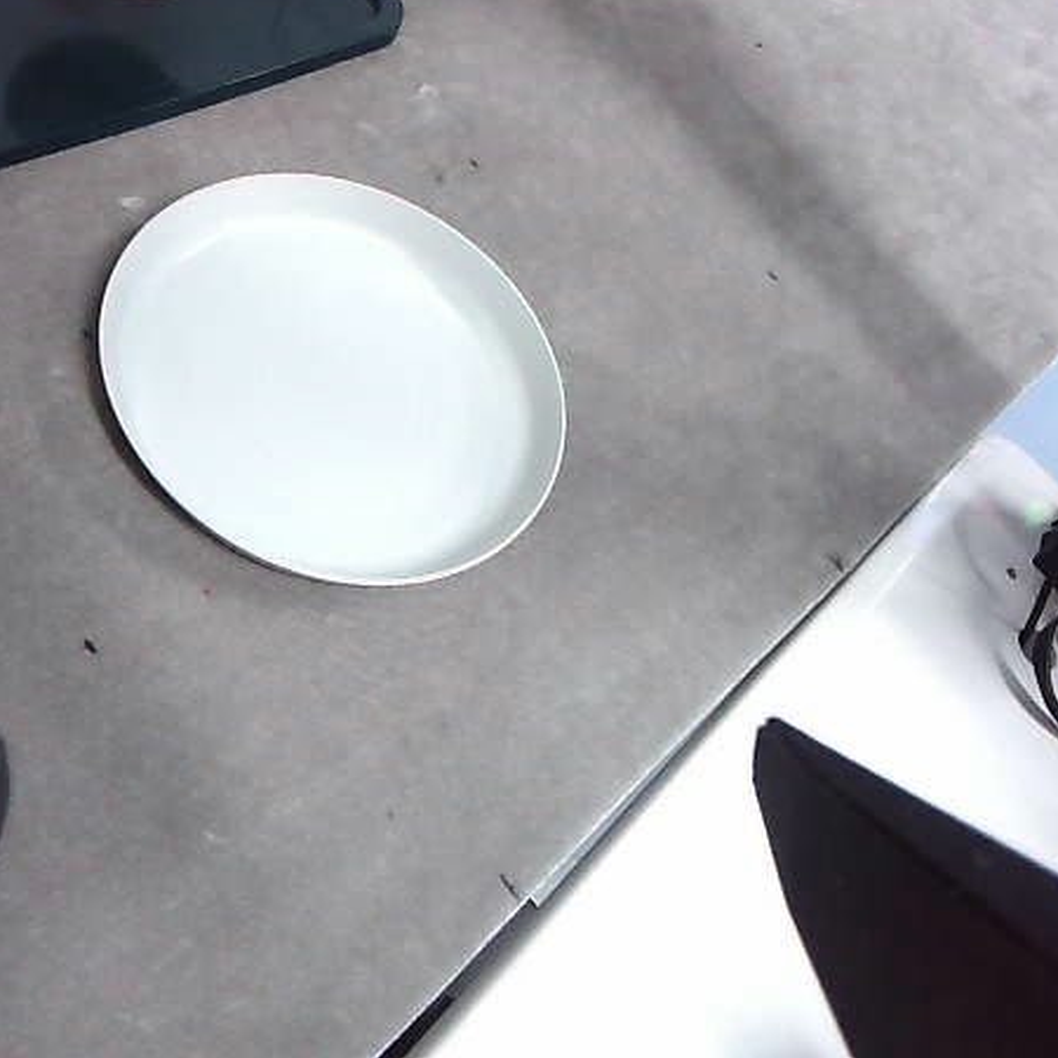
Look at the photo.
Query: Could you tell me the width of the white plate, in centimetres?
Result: 19
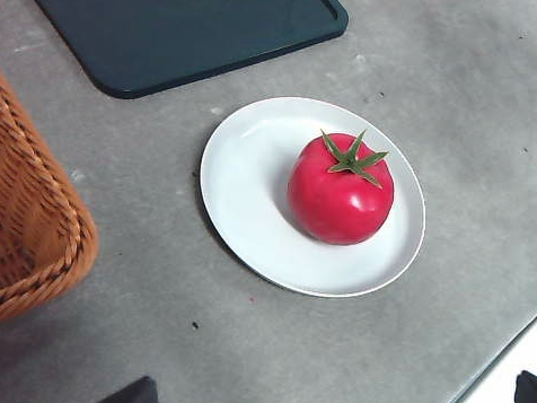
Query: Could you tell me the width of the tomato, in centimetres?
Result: 8
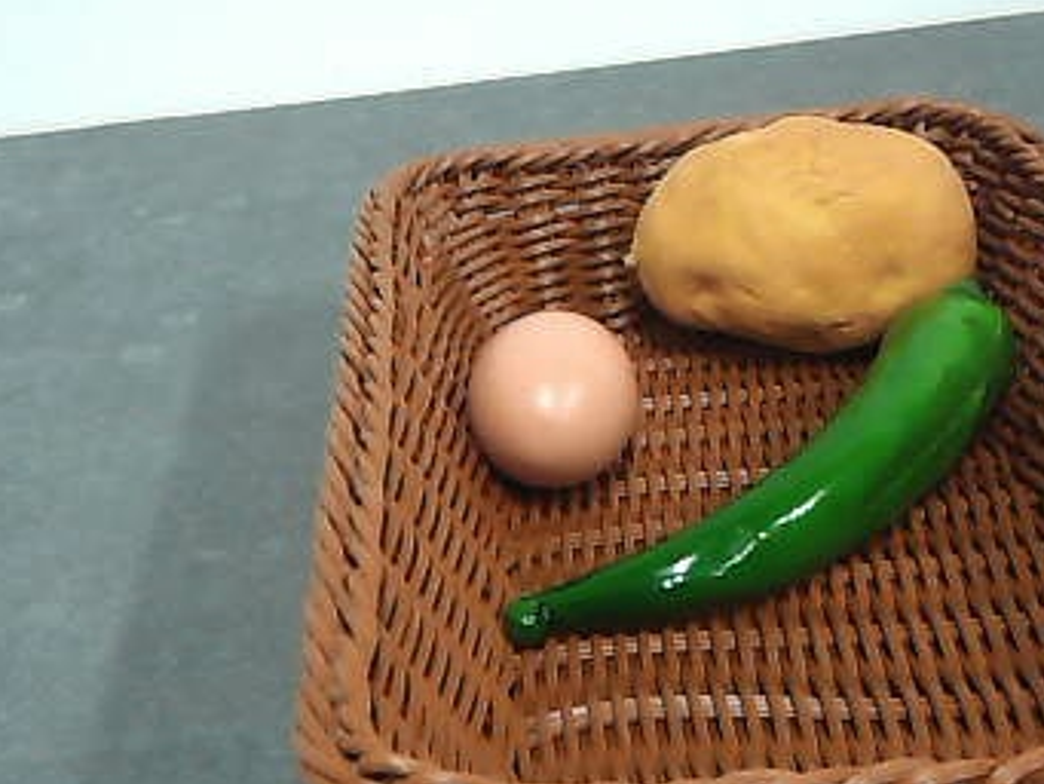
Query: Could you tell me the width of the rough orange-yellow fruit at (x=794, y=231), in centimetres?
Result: 6
